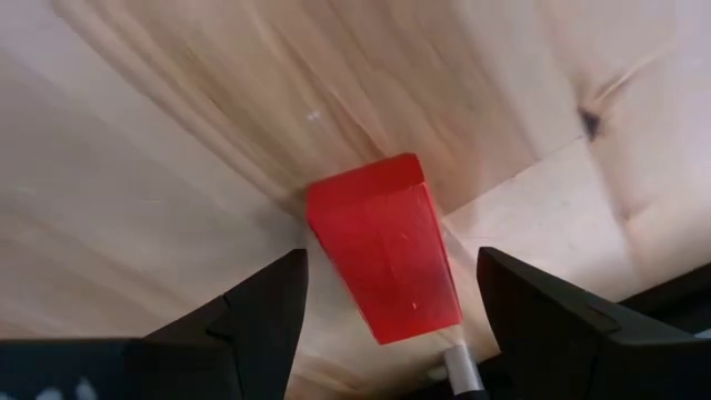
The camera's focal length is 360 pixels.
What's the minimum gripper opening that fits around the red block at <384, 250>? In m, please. 0.029 m
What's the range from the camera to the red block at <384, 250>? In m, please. 0.094 m
